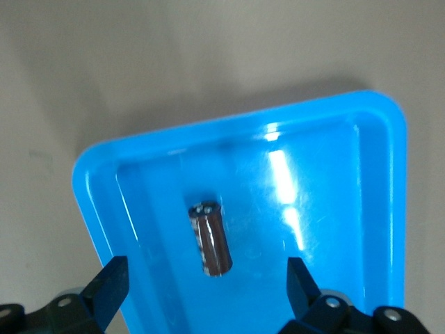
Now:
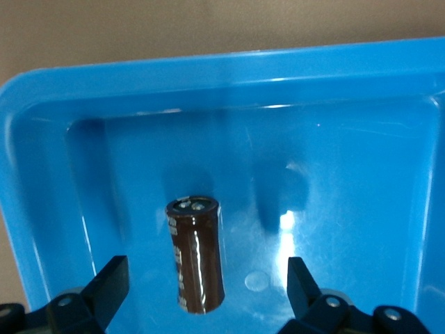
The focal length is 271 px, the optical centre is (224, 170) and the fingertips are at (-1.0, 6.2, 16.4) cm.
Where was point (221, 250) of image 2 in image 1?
[226, 234]
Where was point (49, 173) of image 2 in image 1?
[109, 199]
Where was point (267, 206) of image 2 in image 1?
[253, 203]
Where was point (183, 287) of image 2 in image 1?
[205, 260]
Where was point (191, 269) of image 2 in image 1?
[209, 249]
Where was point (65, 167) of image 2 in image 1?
[117, 193]
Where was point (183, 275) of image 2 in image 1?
[205, 253]
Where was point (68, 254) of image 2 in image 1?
[125, 242]
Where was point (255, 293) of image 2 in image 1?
[253, 260]
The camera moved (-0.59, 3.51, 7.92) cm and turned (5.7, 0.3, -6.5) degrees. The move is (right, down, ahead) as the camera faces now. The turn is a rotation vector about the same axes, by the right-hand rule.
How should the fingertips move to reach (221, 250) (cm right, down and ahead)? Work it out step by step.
Match in image 1: (226, 234)
Lens distortion: small
Without the rotation = (226, 234) rotated by (-5.7, -0.3, 6.5) degrees = (216, 263)
Parallax in y = 263 - 250 = 13 px
Pixels from centre = 263 - 170 = 93 px
Depth = (focal length * move down - pixels from centre * move ahead) / parallax = (271 * 3.51 - 93 * 7.92) / 13 = (951.21 - 736.56) / 13 = 214.65 / 13 = 16.5 cm
Right of the camera = (x - centre x) * depth / focal length = (221 - 224) * 16.5 / 271 = -0.2 cm
Down from the camera = (y - centre y) * depth / focal length = (250 - 170) * 16.5 / 271 = 4.9 cm
From the fingertips = (right, down, depth) - fingertips = (-0.2, 4.9, 16.5) - (-1.0, 6.2, 16.4) = (0.8, -1.3, 0.1) cm
Between the fingers? maybe
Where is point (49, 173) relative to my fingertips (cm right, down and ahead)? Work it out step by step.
Match in image 1: (109, 199)
Lens distortion: small
Without the rotation = (109, 199) rotated by (-5.7, -0.3, 6.5) degrees = (102, 213)
Parallax in x = 102 - 49 = 53 px
Pixels from centre = 102 - 224 = -122 px
Depth = (focal length * move right - pixels from centre * move ahead) / parallax = (271 * (-0.59) - (-122) * 7.92) / 53 = (-159.89 - (-966.24)) / 53 = 806.35 / 53 = 15.2 cm
Right of the camera: about -10.0 cm
Down from the camera: about 0.2 cm
From the fingertips = (right, down, depth) - fingertips = (-10.0, 0.2, 15.2) - (-1.0, 6.2, 16.4) = (-9.0, -6.0, -1.2) cm
Between the fingers? no
